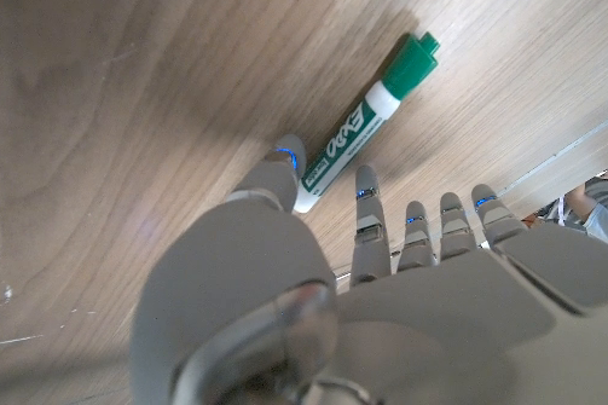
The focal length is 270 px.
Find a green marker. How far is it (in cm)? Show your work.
Position in the image: (360, 122)
Opposite edges: (351, 113), (375, 132)
Apparent span = sqrt((375 - 351)^2 + (132 - 113)^2) = 31 px
Real span ≈ 1.6 cm
Distance = focal length * real span / apparent span = 270 * 1.6 / 31 = 13.9 cm
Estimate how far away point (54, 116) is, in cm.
10.0
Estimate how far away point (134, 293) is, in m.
0.22
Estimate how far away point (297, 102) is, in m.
0.14
